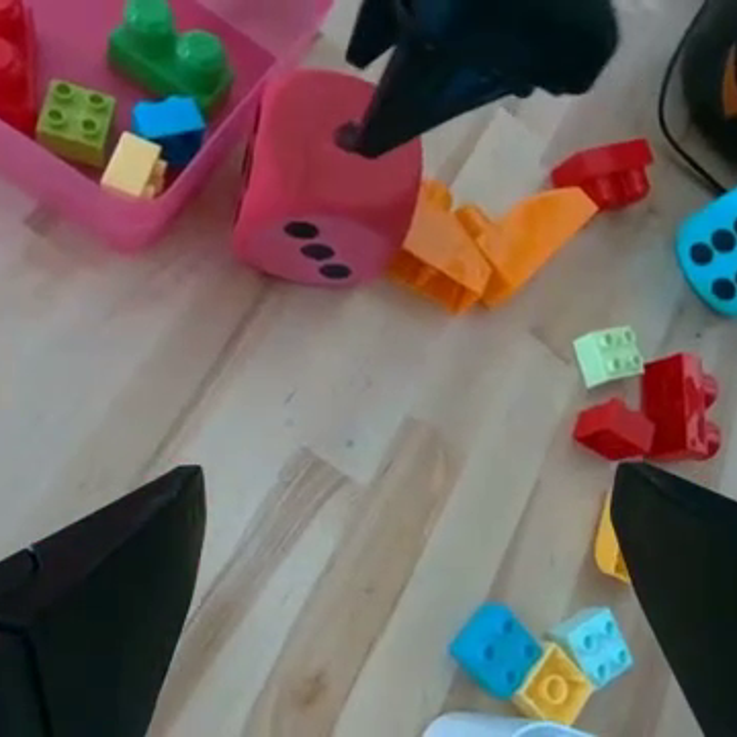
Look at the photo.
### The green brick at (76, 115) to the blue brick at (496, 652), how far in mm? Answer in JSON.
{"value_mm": 340}

